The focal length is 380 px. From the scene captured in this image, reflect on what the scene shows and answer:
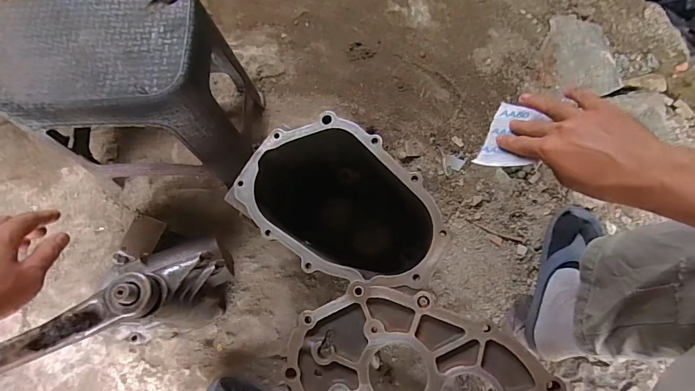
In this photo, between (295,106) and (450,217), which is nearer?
(450,217)

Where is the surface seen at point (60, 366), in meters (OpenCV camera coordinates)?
(-0.496, 0.297, 0.652)

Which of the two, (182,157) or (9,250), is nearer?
(9,250)

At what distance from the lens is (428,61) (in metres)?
0.795

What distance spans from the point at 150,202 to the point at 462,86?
656 mm

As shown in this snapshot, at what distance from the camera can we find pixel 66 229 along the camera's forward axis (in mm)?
708

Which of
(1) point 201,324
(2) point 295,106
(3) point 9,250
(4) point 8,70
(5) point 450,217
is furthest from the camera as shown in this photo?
(2) point 295,106

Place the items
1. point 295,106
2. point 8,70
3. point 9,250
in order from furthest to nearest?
point 295,106 → point 8,70 → point 9,250

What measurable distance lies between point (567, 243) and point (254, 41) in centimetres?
71.0

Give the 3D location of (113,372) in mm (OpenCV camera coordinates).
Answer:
(-401, 303, 647)

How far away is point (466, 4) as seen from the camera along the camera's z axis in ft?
2.711

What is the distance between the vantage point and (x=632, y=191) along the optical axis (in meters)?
0.313

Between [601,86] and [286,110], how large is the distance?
60.9 cm

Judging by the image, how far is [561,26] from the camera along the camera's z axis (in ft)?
2.522

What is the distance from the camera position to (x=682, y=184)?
11.21 inches

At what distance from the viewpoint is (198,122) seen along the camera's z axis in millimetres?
536

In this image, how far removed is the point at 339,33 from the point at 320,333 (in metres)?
0.623

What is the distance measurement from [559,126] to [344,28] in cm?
57.0

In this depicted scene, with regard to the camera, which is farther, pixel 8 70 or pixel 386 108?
pixel 386 108

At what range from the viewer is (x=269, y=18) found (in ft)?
2.727

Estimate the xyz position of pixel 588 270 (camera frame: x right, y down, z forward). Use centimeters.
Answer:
(32.4, 10.1, 51.9)

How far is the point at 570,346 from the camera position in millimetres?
541

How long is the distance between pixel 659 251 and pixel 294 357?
17.06 inches
